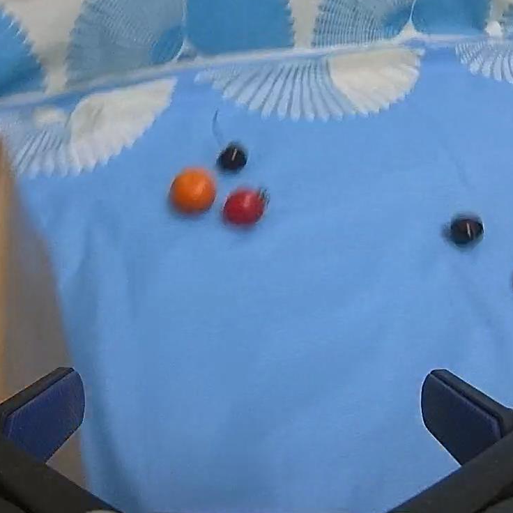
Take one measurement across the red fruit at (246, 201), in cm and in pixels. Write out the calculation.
Real size: about 3.4 cm
Opposite edges: (237, 227), (251, 188)
Apparent size = sqrt((251 - 237)^2 + (227 - 188)^2) = 41 px
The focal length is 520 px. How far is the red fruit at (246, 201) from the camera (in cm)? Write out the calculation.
Distance from the camera = focal length * real size / apparent size = 520 * 3.4 / 41 = 43.1 cm
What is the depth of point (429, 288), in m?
0.377
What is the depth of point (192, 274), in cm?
39.6
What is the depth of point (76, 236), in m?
0.429
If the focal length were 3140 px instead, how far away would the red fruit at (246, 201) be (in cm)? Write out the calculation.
Distance from the camera = focal length * real size / apparent size = 3140 * 3.4 / 41 = 260.4 cm
